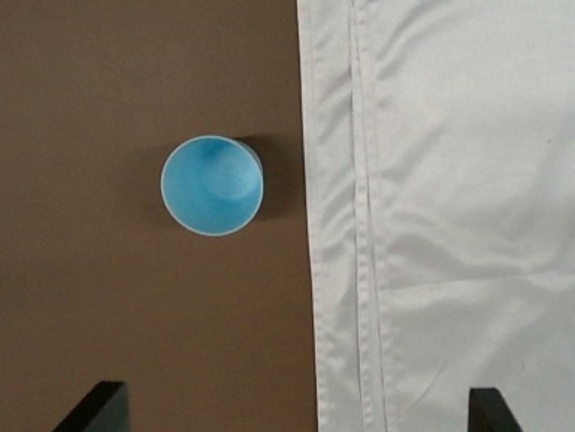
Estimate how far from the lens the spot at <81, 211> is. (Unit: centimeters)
54 centimeters

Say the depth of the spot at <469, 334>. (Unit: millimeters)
533 millimeters

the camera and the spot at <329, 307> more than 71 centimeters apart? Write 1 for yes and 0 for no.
0

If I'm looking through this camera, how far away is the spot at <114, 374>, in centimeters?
57 centimeters

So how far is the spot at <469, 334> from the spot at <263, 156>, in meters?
0.25 meters

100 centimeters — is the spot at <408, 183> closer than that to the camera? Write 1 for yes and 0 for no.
1

